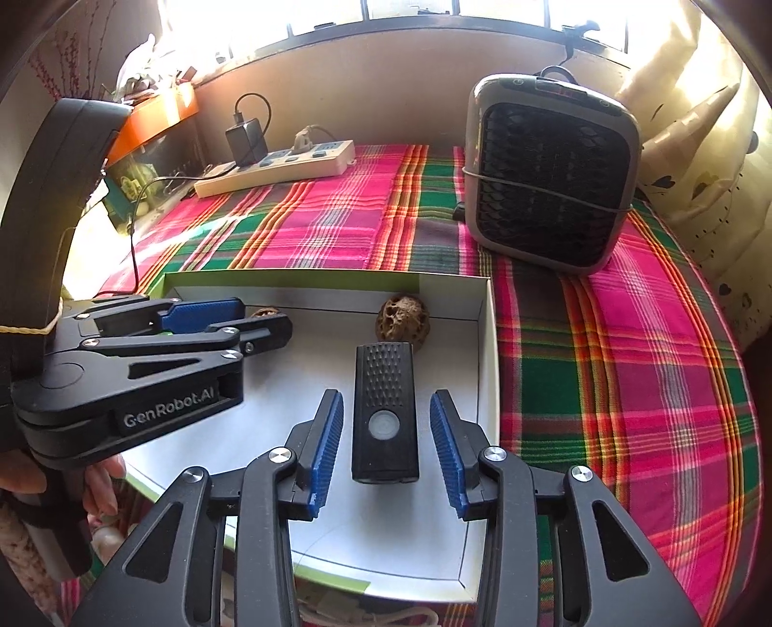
the round button at [384, 423], width
(Unit: centimeters)
About 1.3 cm across.
What's the distance from my viewpoint to the box at [398, 540] (centimeters)?
It's 10.5 cm away.
